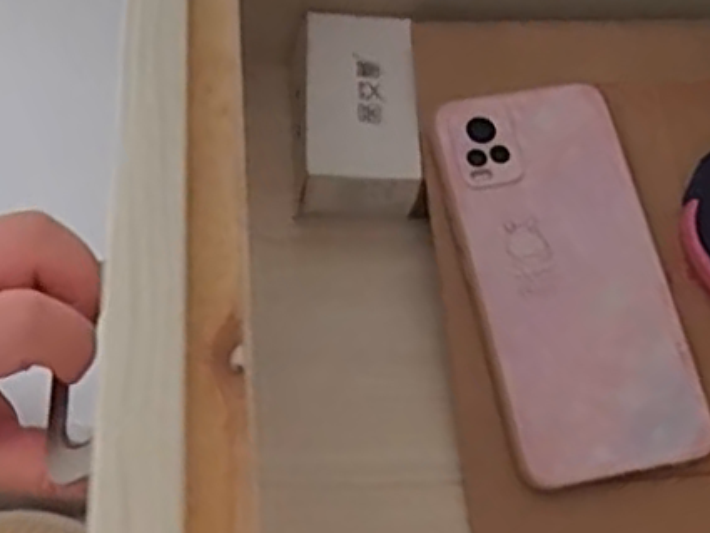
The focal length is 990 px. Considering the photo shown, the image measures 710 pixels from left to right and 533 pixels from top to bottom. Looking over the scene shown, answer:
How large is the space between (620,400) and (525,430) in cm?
3.7

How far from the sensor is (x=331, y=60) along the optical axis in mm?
438

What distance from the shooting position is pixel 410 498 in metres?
0.36

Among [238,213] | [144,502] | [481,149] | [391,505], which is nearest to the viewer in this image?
[144,502]

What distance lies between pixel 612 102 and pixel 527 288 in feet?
0.32

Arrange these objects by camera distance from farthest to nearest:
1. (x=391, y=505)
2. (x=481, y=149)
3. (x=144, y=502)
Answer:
(x=481, y=149)
(x=391, y=505)
(x=144, y=502)

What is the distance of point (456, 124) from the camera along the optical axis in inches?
15.70

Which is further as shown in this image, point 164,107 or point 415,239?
point 415,239

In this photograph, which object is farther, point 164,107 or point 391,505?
point 391,505

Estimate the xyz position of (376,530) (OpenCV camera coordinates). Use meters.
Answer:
(0.008, 0.094, 0.352)

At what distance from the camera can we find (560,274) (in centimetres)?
38.1

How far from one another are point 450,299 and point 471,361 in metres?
0.03

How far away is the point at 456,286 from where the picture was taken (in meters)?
0.38

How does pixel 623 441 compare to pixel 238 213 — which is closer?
pixel 238 213

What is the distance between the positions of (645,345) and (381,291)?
0.11 meters

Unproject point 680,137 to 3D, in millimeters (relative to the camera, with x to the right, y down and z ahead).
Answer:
(135, -53, 416)

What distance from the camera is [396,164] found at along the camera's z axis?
0.41 metres

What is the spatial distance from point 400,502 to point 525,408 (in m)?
0.06

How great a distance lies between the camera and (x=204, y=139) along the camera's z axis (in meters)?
0.27

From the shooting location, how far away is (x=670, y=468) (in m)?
0.37

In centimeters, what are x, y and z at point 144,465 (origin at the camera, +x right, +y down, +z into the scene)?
(-4.4, 4.2, 20.6)

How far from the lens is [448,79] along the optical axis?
0.42m

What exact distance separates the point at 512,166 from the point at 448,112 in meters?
0.03
